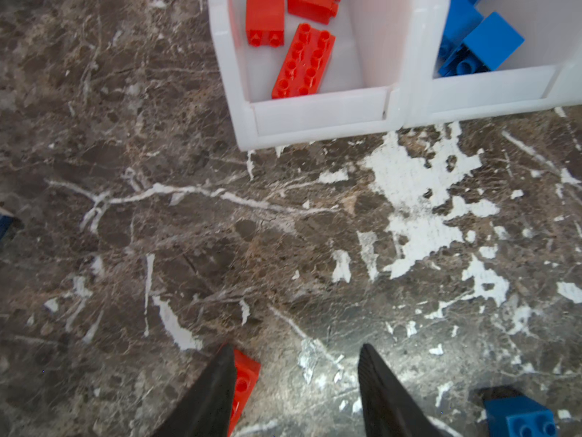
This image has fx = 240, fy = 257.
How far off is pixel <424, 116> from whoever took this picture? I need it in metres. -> Depth: 0.172 metres.
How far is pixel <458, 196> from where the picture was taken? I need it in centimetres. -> 19.9 centimetres, roughly.
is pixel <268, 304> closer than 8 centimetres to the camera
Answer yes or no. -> No
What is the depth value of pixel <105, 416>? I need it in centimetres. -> The camera is 17.4 centimetres from pixel <105, 416>.
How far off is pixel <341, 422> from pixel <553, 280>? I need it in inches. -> ~7.7 inches
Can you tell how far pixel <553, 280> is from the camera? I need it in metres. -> That's 0.190 metres.
